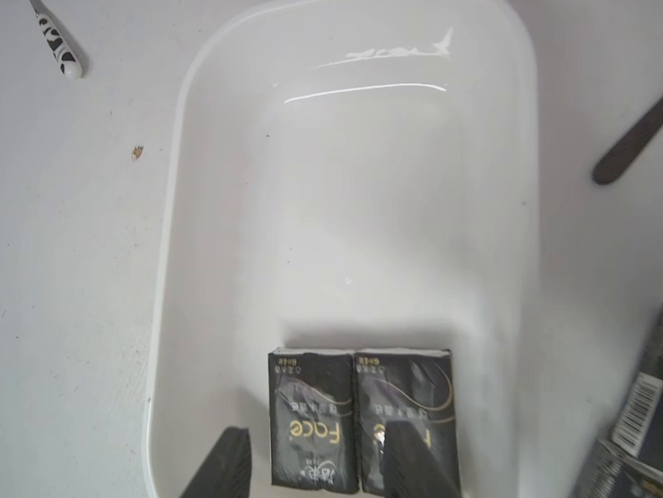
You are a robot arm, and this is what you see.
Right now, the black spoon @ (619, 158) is 7.7 in from the gripper tips.
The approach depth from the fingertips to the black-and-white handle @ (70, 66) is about 10.5 in.
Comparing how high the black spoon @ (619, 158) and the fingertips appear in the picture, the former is higher.
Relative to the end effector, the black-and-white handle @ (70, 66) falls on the left.
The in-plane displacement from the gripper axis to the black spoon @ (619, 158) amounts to 6.2 in to the right and 1.4 in up.
